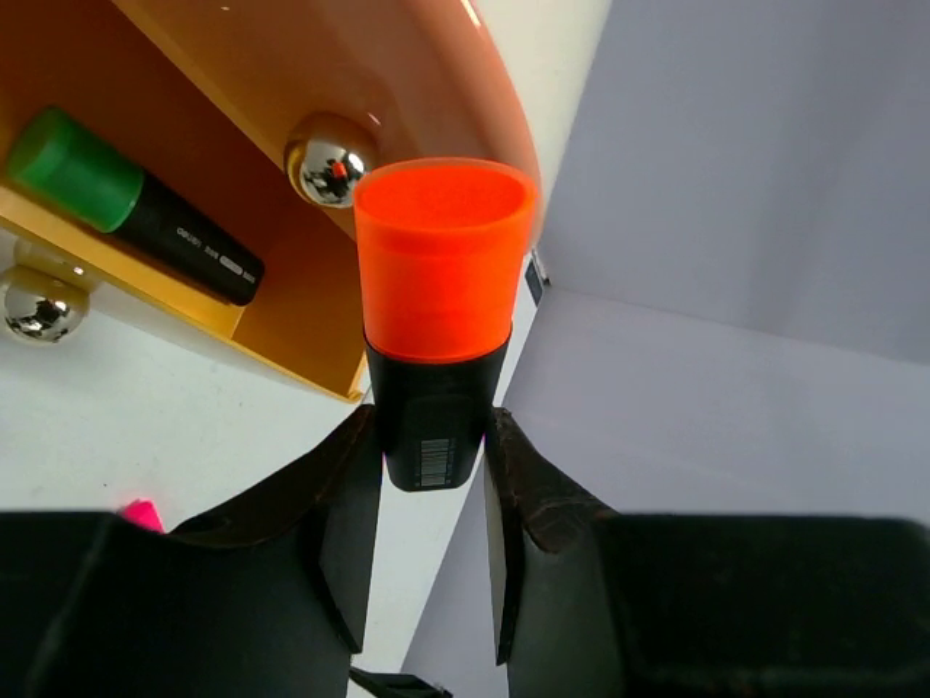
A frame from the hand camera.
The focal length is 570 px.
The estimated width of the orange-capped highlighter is 27 mm.
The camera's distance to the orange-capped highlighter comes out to 84 mm.
